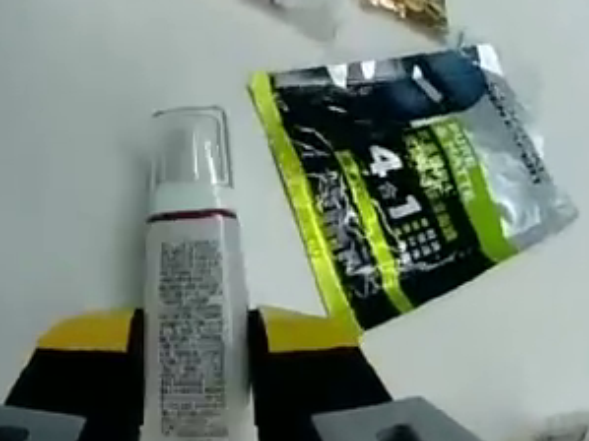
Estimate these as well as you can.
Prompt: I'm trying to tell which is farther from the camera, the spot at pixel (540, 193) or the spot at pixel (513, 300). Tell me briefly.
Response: Probably the spot at pixel (540, 193).

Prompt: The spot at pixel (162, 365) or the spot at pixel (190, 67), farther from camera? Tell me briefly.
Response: The spot at pixel (190, 67).

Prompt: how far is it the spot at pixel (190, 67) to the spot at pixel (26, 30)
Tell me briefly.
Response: Roughly 9.1 cm in a straight line.

